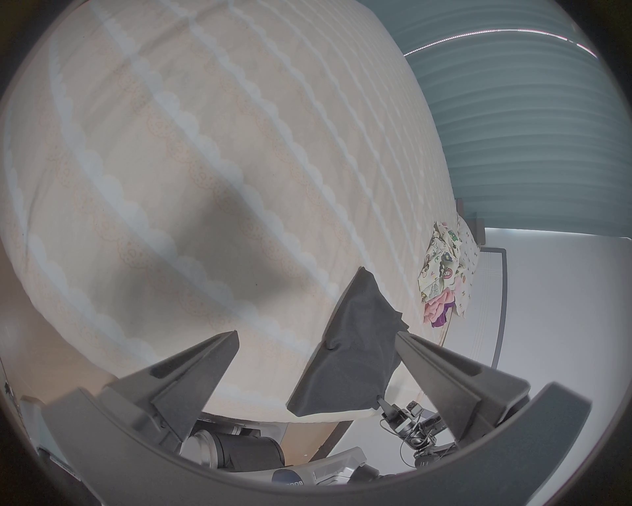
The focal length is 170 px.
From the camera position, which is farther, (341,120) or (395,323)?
(395,323)

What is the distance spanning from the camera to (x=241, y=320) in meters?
0.135

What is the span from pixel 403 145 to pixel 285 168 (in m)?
0.366

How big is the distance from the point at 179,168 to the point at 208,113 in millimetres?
56

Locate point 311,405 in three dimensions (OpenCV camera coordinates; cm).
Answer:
(-0.4, 20.1, 18.0)

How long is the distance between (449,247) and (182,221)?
0.700m

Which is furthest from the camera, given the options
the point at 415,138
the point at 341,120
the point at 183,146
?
the point at 415,138

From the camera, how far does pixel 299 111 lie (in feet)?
0.527

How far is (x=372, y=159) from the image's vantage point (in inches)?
10.17

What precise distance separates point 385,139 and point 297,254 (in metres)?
0.304

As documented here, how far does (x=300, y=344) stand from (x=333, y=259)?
0.106 m

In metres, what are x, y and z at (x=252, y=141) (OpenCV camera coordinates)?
(-0.056, -0.102, 0.133)

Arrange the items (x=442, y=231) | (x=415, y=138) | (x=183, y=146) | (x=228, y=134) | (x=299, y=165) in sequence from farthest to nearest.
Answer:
(x=442, y=231)
(x=415, y=138)
(x=299, y=165)
(x=228, y=134)
(x=183, y=146)

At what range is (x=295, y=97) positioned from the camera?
15.5 cm

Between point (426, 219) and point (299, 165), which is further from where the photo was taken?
point (426, 219)

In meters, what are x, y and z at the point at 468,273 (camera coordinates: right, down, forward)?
(1.138, 0.152, 0.989)

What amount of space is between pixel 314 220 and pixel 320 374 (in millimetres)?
187

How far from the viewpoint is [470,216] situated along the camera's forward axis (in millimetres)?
1400

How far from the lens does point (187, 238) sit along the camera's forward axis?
10.7 cm

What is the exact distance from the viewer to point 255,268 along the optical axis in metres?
0.144

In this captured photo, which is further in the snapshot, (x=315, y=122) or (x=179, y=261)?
(x=315, y=122)

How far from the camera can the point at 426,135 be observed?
534mm

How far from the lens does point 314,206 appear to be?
184 millimetres
